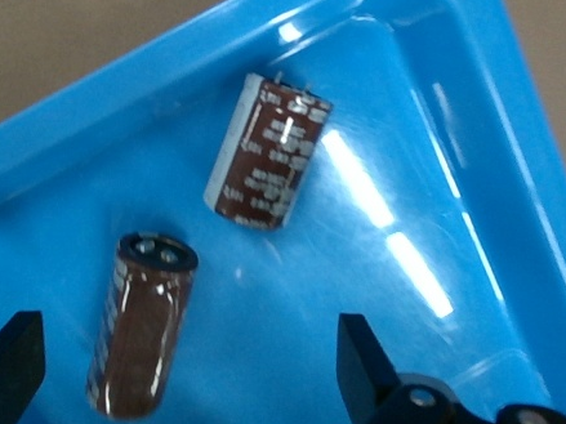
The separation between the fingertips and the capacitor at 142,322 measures 17mm.
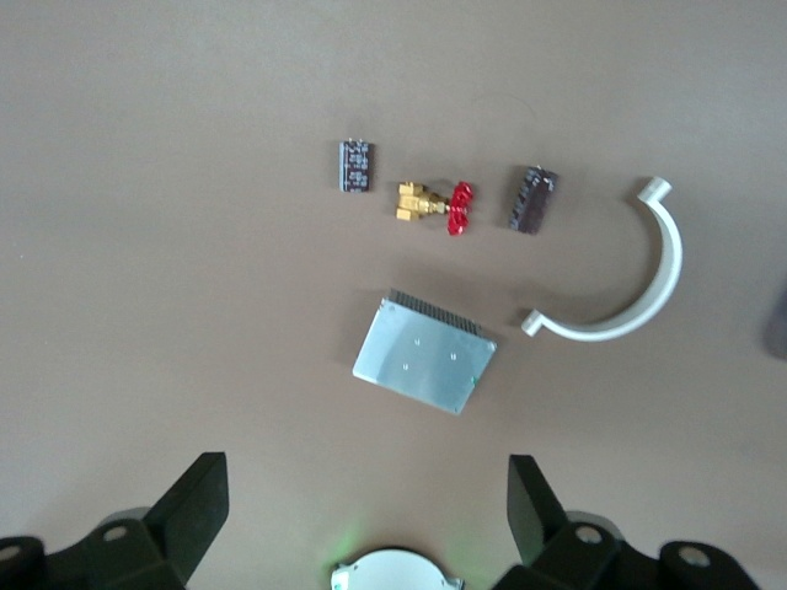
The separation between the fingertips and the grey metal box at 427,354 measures 349mm.
